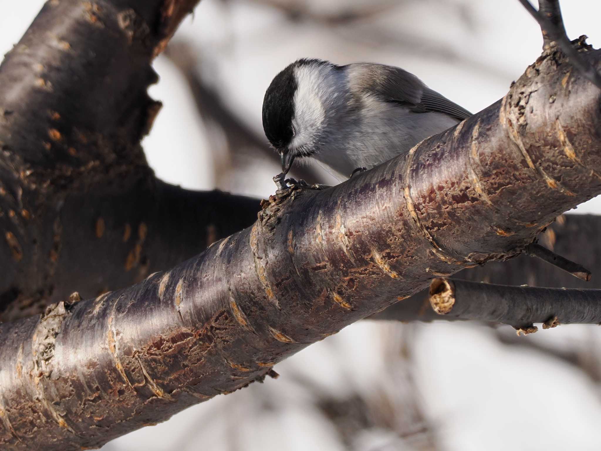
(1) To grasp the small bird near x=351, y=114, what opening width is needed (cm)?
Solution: 4.1 centimetres.
